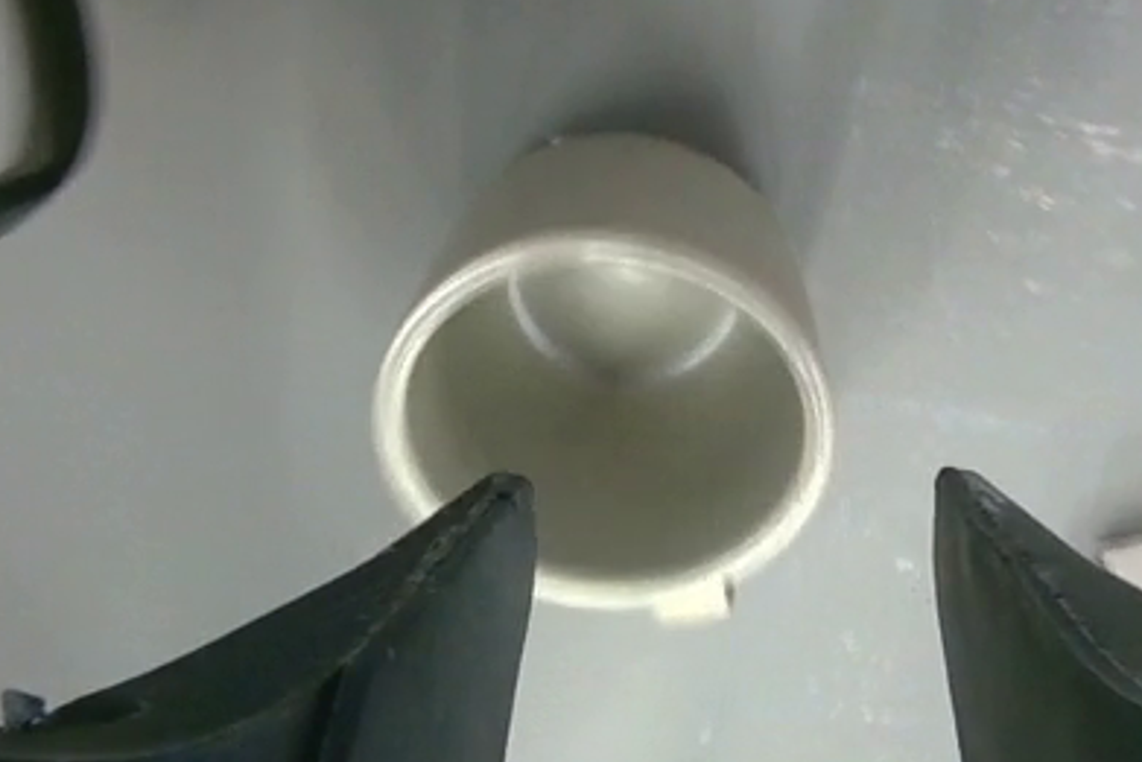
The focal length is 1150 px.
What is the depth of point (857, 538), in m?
0.248
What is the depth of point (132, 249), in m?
0.210
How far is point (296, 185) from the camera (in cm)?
20.2
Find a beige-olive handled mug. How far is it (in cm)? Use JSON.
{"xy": [606, 343], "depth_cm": 22.0}
